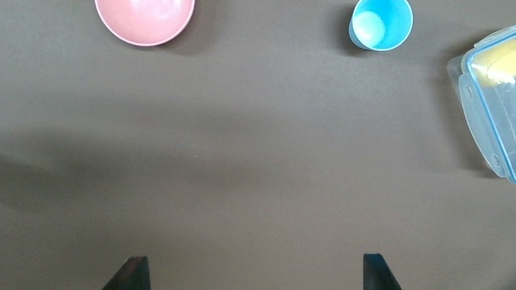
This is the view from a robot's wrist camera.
Does the blue cup at [380, 26] sit on the left-hand side of the gripper in this picture? -> no
Report the depth value at the blue cup at [380, 26]. -> 0.525 m
image from the wrist: is it up or down to get on the blue cup at [380, 26] -> up
